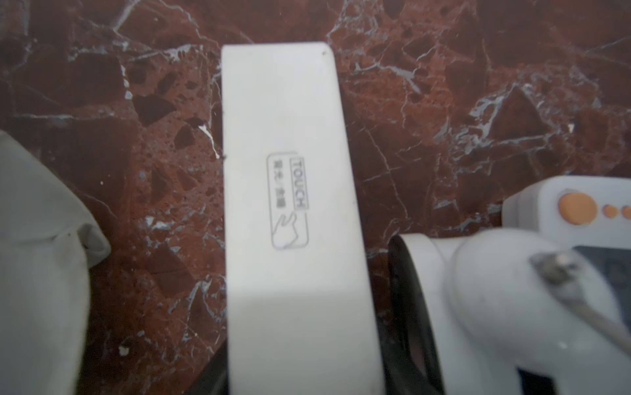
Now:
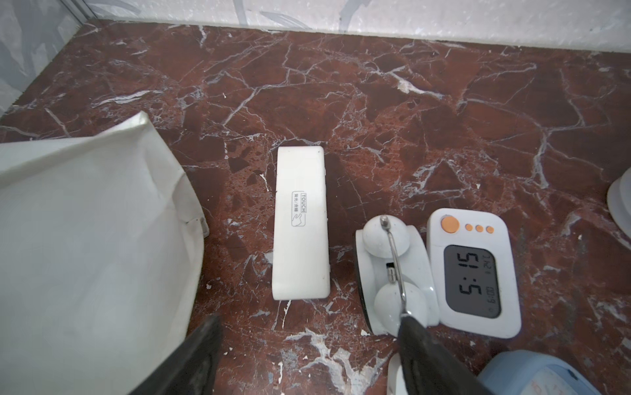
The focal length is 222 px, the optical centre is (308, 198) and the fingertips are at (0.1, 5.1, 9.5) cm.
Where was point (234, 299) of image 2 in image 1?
[176, 367]
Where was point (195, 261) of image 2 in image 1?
[69, 331]
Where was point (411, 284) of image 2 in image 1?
out of view
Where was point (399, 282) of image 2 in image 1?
out of view
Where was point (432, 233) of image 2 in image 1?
[543, 226]
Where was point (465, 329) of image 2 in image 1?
out of view
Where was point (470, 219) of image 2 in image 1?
[609, 195]
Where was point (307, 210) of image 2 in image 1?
[311, 201]
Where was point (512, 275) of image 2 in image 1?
out of view
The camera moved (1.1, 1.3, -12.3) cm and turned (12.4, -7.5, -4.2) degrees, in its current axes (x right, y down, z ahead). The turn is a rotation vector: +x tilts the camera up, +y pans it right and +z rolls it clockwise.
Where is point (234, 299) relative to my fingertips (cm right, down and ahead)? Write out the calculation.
In image 1: (176, 367)
Lens distortion: small
With the camera's turn undone = (176, 367) rotated by (-12.4, 7.5, 4.2) degrees = (175, 429)
Parallax in y = 429 − 299 = 130 px
Pixels from centre = 429 − 198 = 231 px
Depth = (focal length × move down − pixels from centre × move ahead) ÷ parallax = (222 × 1.3 − 231 × (-12.3)) ÷ 130 = (288.6 − (-2841.3)) ÷ 130 = 3129.9 ÷ 130 = 24.1 cm
Right of the camera ≈ -8.0 cm
Down from the camera ≈ 10.1 cm
From the fingertips = (right, down, depth) − fingertips = (-8.0, 10.1, 24.1) − (0.1, 5.1, 9.5) = (-8.1, 5.0, 14.6) cm
Is that point where the fingertips would close? no
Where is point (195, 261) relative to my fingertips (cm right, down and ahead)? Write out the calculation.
In image 1: (69, 331)
Lens distortion: small
With the camera's turn undone = (69, 331) rotated by (-12.4, 7.5, 4.2) degrees = (85, 364)
Parallax in x = 85 − 195 = -110 px
Pixels from centre = 85 − 308 = -223 px
Depth = (focal length × move right − pixels from centre × move ahead) ÷ parallax = (222 × 1.1 − (-223) × (-12.3)) ÷ (-110) = (244.2 − 2742.9) ÷ (-110) = -2498.7 ÷ (-110) = 22.7 cm
Right of the camera ≈ -11.6 cm
Down from the camera ≈ 6.0 cm
From the fingertips = (right, down, depth) − fingertips = (-11.6, 6.0, 22.7) − (0.1, 5.1, 9.5) = (-11.7, 0.9, 13.2) cm
Is that point where the fingertips would close? no
